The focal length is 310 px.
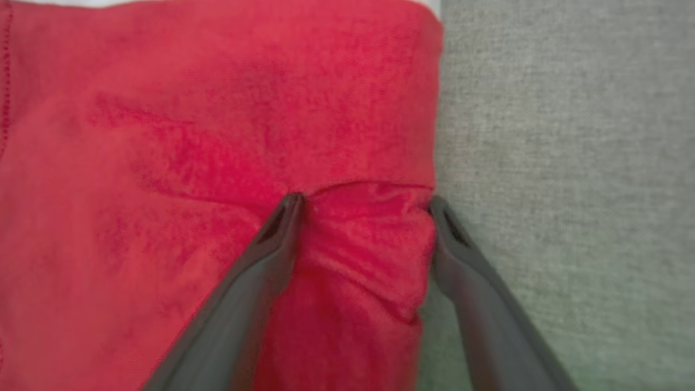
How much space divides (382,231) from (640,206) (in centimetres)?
6.8

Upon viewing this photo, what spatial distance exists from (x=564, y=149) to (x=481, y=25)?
1.89 inches

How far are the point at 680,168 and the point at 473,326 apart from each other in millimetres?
69

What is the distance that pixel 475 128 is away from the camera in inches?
3.53

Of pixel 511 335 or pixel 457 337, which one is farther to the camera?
pixel 457 337

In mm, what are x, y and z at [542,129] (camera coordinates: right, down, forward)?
(56, -19, 84)

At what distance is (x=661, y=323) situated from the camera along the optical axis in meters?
0.068

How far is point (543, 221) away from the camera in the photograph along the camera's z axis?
0.261ft

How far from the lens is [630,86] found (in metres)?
0.078

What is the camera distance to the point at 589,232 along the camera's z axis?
0.248 ft

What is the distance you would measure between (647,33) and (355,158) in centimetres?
9.3

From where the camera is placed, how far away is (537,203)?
0.081 m

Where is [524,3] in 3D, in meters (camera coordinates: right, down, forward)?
(0.057, -0.062, 0.092)

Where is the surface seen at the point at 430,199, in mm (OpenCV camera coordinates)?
(25, 1, 92)

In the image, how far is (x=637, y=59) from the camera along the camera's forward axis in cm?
7.8

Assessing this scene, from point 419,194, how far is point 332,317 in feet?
0.144

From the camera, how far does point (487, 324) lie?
0.209 feet

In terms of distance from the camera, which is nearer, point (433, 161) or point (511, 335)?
point (511, 335)

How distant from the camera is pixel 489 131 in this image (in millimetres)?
88

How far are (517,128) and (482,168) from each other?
16 millimetres

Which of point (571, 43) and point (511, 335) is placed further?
point (571, 43)
